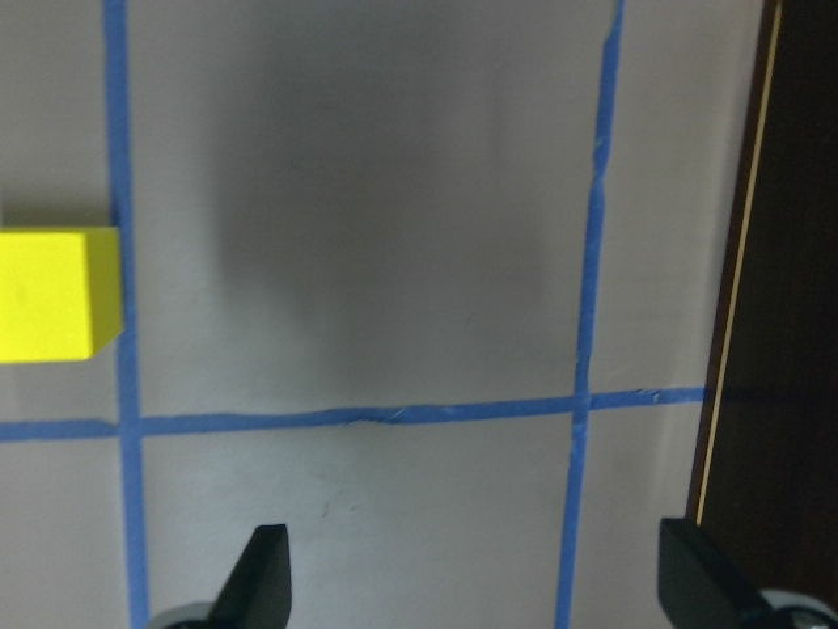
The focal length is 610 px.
- the block seen at (59, 271) left/right of gripper: left
- the block seen at (59, 271) depth along approach from the fingertips: 0.08 meters
